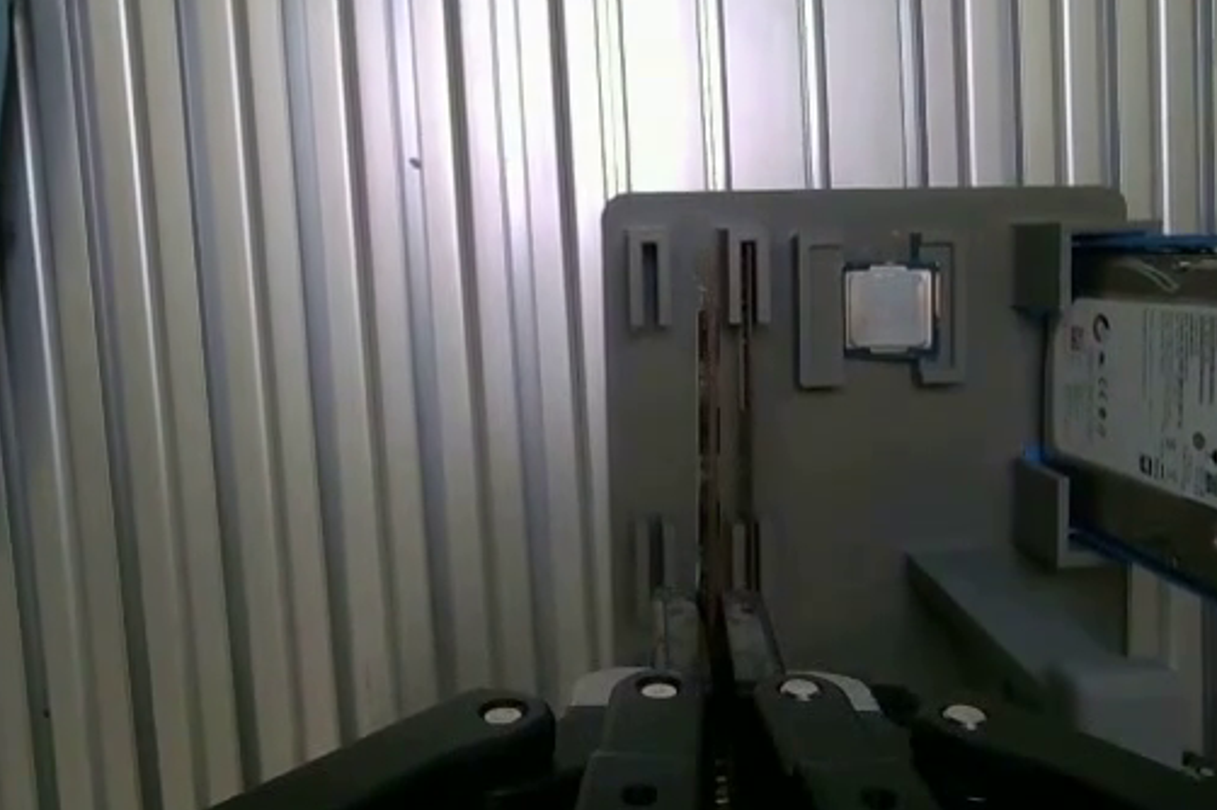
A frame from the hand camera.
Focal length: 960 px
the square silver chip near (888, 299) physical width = 3.4 centimetres
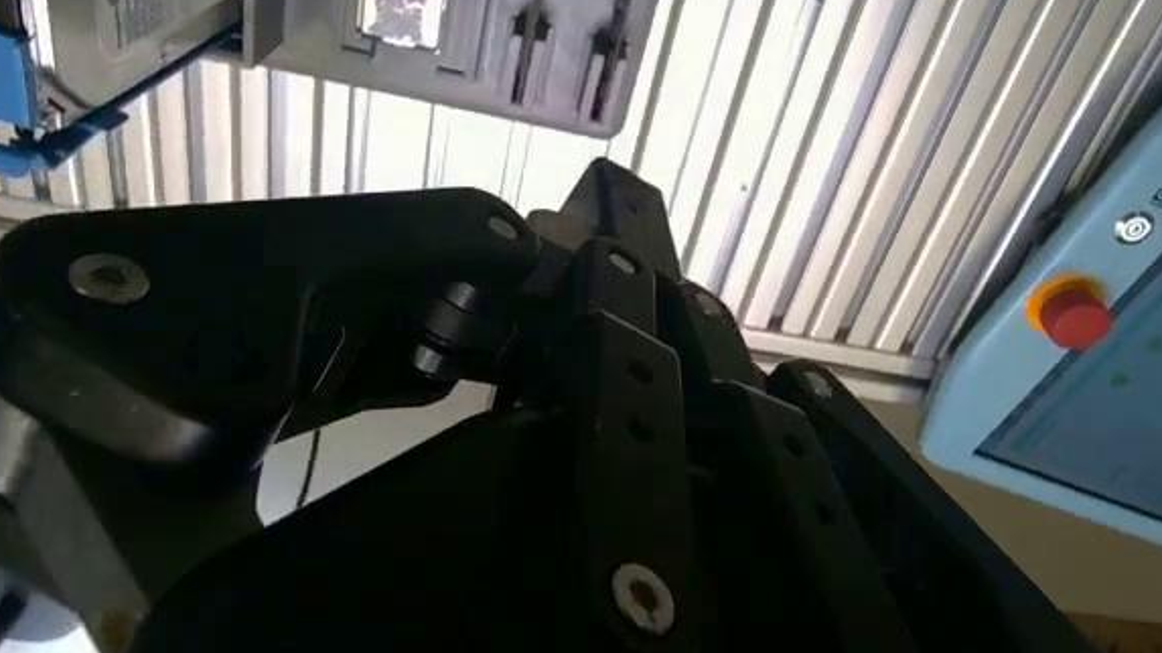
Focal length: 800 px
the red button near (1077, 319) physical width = 2.8 centimetres
